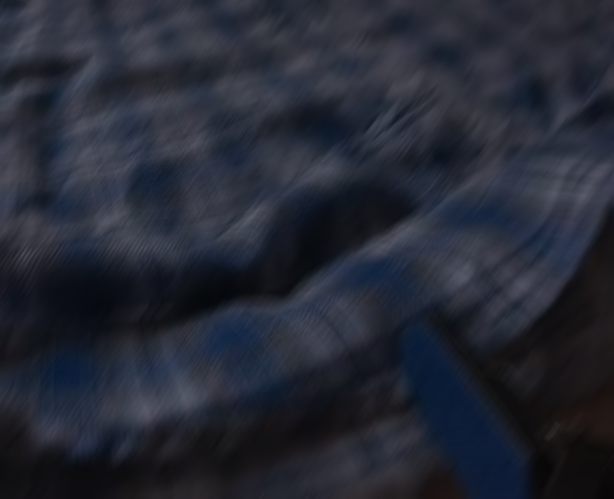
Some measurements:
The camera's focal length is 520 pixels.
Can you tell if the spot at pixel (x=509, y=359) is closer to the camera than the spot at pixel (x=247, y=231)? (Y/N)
Y

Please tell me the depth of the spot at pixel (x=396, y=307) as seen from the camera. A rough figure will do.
14 centimeters

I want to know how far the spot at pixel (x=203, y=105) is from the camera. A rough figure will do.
27 centimeters

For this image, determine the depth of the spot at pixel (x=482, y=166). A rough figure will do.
23 centimeters

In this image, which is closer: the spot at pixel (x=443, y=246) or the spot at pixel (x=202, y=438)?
the spot at pixel (x=202, y=438)

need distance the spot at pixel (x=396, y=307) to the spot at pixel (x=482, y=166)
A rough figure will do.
11 centimeters

